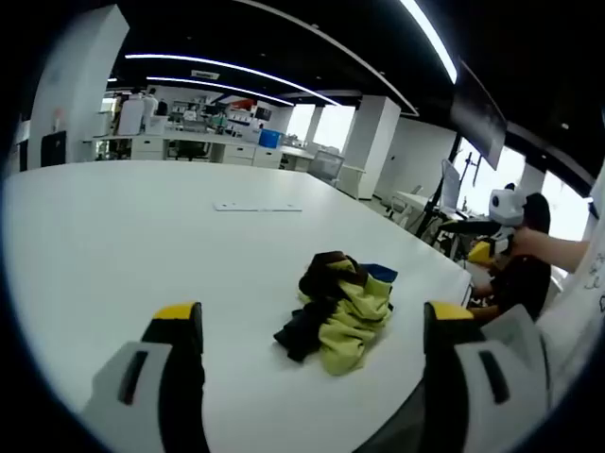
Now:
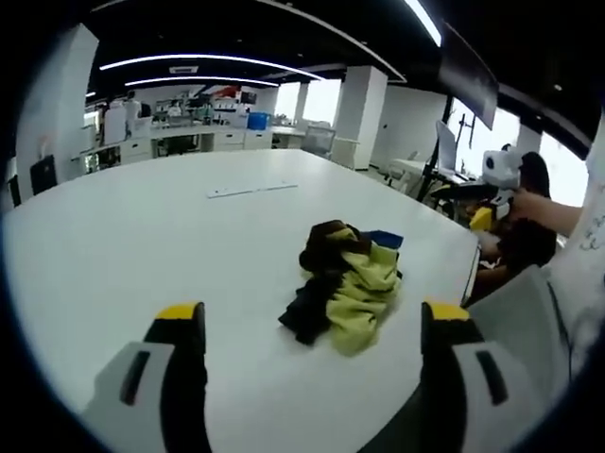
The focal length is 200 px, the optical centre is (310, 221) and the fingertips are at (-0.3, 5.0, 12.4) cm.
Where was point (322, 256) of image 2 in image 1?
[321, 282]
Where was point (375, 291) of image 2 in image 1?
[366, 320]
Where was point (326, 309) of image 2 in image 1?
[319, 331]
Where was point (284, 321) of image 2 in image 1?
[278, 338]
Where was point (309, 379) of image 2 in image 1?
[297, 394]
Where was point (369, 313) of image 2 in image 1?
[358, 339]
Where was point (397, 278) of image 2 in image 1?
[388, 310]
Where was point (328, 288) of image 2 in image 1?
[323, 312]
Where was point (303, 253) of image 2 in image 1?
[303, 278]
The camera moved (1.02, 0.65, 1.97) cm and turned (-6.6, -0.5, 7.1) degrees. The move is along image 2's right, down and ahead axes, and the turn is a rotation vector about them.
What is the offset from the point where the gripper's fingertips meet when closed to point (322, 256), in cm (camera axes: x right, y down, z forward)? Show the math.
Same point in image 1: (321, 282)
Lens distortion: small
With the camera's turn undone = (321, 282) rotated by (6.6, 0.5, -7.1) degrees = (328, 256)
Shift in x = 328 - 322 = 6 px, too small to triangulate
Depth ≈ 27.3 cm
Right of the camera = (x - centre x) × depth / focal length = (322 - 310) × 27.3 / 200 = 1.6 cm
Down from the camera = (y - centre y) × depth / focal length = (256 - 221) × 27.3 / 200 = 4.8 cm
From the fingertips = (right, down, depth) - fingertips = (1.6, 4.8, 27.3) - (-0.3, 5.0, 12.4) = (1.9, -0.2, 14.9) cm
Between the fingers? no
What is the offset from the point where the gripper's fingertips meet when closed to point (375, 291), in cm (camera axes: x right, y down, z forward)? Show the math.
Same point in image 1: (366, 320)
Lens distortion: too large to triangulate
Depth ≈ 24.3 cm
Right of the camera ≈ 8.6 cm
Down from the camera ≈ 9.2 cm
From the fingertips = (right, down, depth) - fingertips = (8.6, 9.2, 24.3) - (-0.3, 5.0, 12.4) = (8.9, 4.2, 11.9) cm
Between the fingers? no
